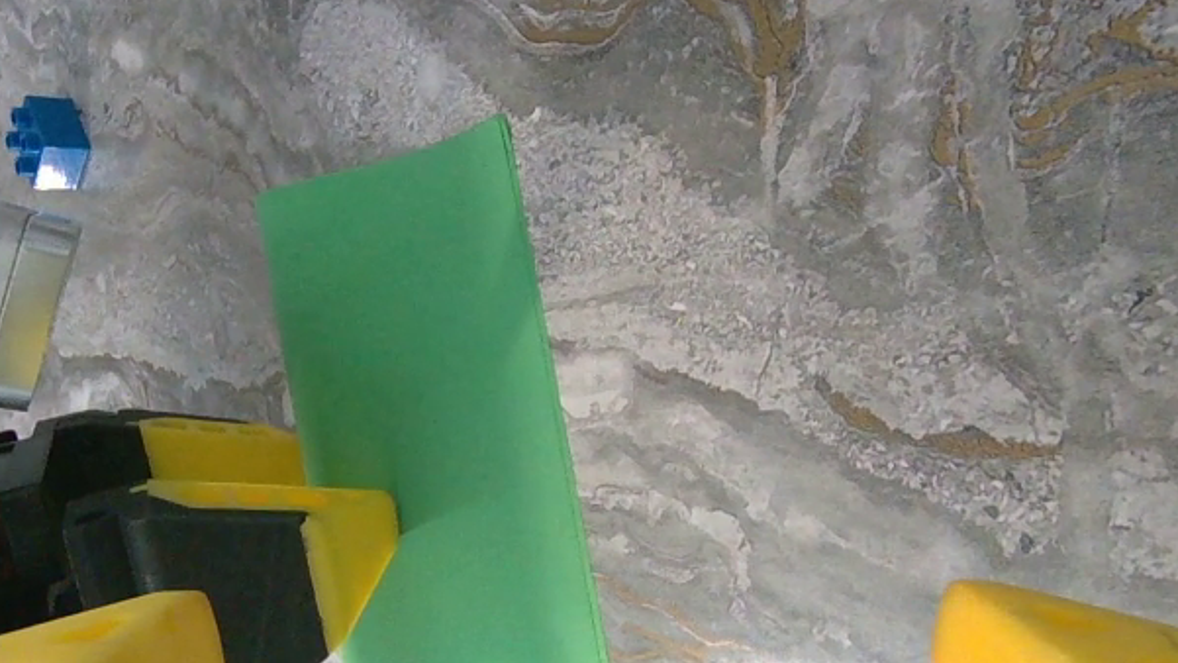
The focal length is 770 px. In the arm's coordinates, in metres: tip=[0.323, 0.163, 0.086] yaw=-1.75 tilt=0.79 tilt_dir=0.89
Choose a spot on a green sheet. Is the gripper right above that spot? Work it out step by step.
Green sheet: pixel (432, 373)
Going straight down, the gripper lands at: (821, 490)
Offset right in the image ≈ -0.107 m
Offset up in the image ≈ 0.014 m
Image right, in the arm's axes = (cos(yaw), sin(yaw)) = (cos(-1.75), sin(-1.75)) = (-0.178, -0.984)
Image up, in the arm's axes = (-sin(yaw), cos(yaw)) = (0.984, -0.178)
Move = offset right × image right + offset up × image up = -0.107 × (-0.178, -0.984) + 0.014 × (0.984, -0.178) = (0.033, 0.103) m
New position = tip + move = (0.323, 0.163) + (0.033, 0.103) = (0.356, 0.266) m
Length of the move = √(0.033² + 0.103²) = 0.108 m
Lined up (within 0.02 m)? 0.108 ≥ 0.02, so no
